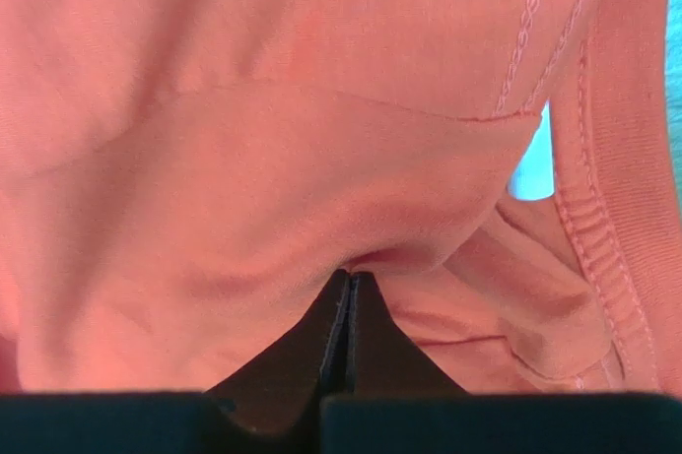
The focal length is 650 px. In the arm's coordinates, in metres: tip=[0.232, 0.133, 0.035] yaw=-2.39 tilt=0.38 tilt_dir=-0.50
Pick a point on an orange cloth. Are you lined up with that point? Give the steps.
Orange cloth: pixel (153, 77)
Spot straight below the gripper: (364, 250)
Offset right in the picture ≈ -0.046 m
Offset up in the picture ≈ 0.046 m
Picture right, in the arm's axes = (cos(yaw), sin(yaw)) = (cos(-2.39), sin(-2.39)) = (-0.731, -0.683)
Picture up, in the arm's axes = (-sin(yaw), cos(yaw)) = (0.683, -0.731)
Move = offset right × picture right + offset up × picture up = -0.046 × (-0.731, -0.683) + 0.046 × (0.683, -0.731) = (0.065, -0.002) m
Target = tip + move = (0.232, 0.133) + (0.065, -0.002) = (0.297, 0.131) m
Distance to move = √(0.065² + (-0.002)²) = 0.065 m
Lined up (within 0.02 m)? 0.065 ≥ 0.02, so no
